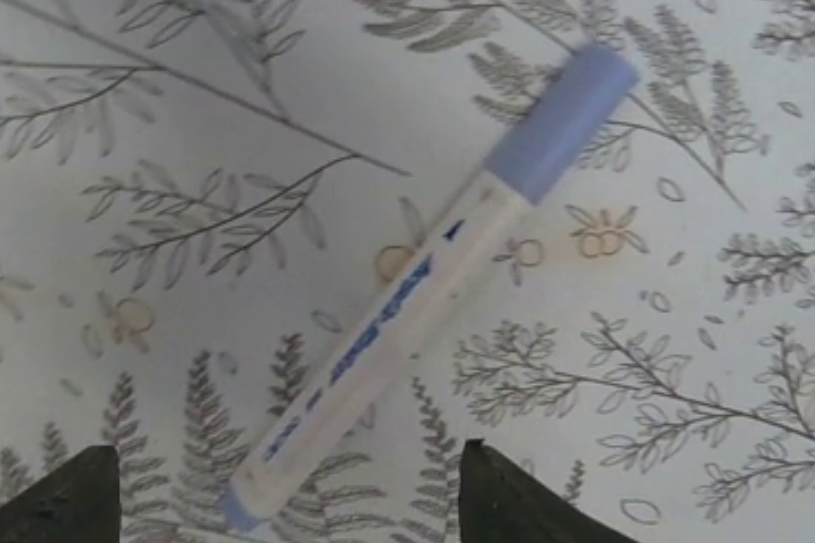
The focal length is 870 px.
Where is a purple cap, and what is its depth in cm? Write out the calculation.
Position in the image: (594, 83)
Opposite edges: (509, 186), (619, 55)
Apparent size = sqrt((619 - 509)^2 + (186 - 55)^2) = 171 px
Physical size: about 3.1 cm
Distance from the camera = focal length * physical size / apparent size = 870 * 3.1 / 171 = 15.8 cm
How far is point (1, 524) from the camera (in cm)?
10.5
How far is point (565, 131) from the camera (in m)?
0.169
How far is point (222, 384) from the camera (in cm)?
18.9
